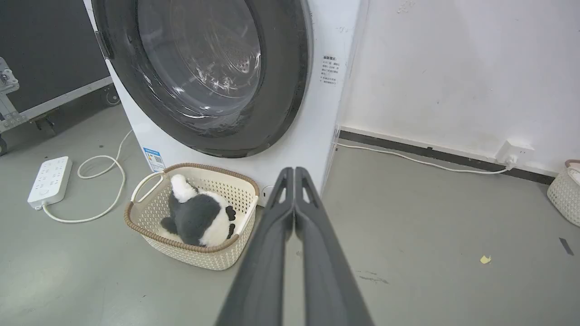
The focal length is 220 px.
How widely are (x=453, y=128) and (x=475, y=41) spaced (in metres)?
0.323

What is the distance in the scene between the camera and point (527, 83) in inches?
28.11

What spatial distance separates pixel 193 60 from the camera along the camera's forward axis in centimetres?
52.9

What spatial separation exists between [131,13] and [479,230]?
3.694ft

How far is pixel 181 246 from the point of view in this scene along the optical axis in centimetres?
47.3

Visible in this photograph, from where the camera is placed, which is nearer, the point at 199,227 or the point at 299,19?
the point at 299,19

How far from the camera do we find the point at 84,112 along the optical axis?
1.204 metres

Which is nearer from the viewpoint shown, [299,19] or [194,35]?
[299,19]

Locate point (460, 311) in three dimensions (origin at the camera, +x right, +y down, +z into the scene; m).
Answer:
(0.422, 0.371, 0.518)

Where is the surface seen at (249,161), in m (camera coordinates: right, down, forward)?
(-0.105, 0.004, 0.597)

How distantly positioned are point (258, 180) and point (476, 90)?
83.7 cm

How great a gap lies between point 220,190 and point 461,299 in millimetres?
718

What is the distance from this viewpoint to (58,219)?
66.1 centimetres

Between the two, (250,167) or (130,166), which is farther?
(130,166)

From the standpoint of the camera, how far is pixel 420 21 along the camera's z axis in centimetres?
71.7

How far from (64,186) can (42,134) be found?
48.4 centimetres

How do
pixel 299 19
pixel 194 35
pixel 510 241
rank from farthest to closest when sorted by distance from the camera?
pixel 510 241, pixel 194 35, pixel 299 19

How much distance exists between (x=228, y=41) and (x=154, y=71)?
0.691ft

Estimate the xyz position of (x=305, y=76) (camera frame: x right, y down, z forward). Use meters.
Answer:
(0.028, -0.139, 0.367)

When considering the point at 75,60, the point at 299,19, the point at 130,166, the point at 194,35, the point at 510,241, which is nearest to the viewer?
the point at 299,19

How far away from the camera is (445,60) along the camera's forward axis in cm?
75.9

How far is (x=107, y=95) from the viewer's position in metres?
1.215

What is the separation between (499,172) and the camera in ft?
2.907
